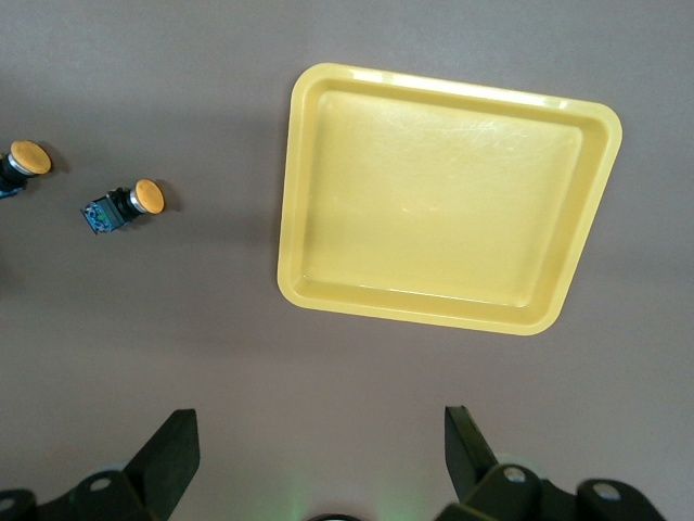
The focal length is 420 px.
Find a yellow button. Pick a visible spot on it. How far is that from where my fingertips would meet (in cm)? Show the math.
Where the fingertips would meet: pixel (321, 415), depth ≈ 16.4 cm
Yellow button: pixel (148, 194), depth ≈ 45.0 cm
Ahead = object depth - fingertip depth = 45.0 - 16.4 = 28.6 cm
Right of the fingertips ≈ -20.6 cm
Down from the fingertips ≈ -13.2 cm
Straight-line distance = √(ahead² + right² + down²) = √(28.6² + (-20.6)² + (-13.2)²) = 37.6 cm
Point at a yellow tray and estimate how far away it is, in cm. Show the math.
Location: (441, 200)
Edges: (285, 180), (590, 225)
Size in pixels = √((590 - 285)² + (225 - 180)²) = 308 px
Actual size ≈ 33.1 cm
Distance from the camera = focal length × actual size / size in pixels = 420 × 33.1 / 308 = 45.1 cm
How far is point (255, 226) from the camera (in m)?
0.484
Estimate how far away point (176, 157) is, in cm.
45.9
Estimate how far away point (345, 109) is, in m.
0.436
